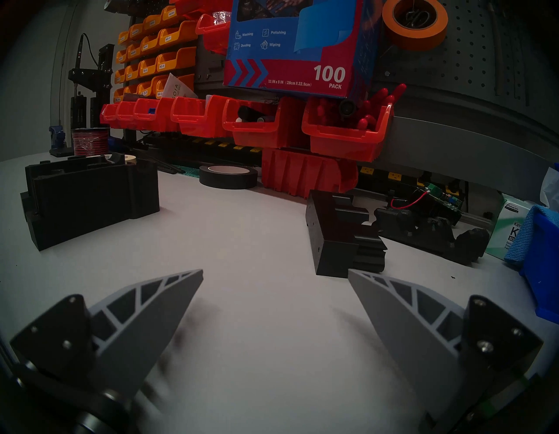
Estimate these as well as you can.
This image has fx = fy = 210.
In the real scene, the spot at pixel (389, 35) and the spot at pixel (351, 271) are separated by 40.8 cm, point to point.
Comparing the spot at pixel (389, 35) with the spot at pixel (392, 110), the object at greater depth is the spot at pixel (389, 35).
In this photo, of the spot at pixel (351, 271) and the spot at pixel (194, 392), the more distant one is the spot at pixel (351, 271).
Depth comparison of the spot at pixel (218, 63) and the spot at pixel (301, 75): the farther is the spot at pixel (218, 63).
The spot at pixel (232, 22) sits 25.4 cm from the camera.
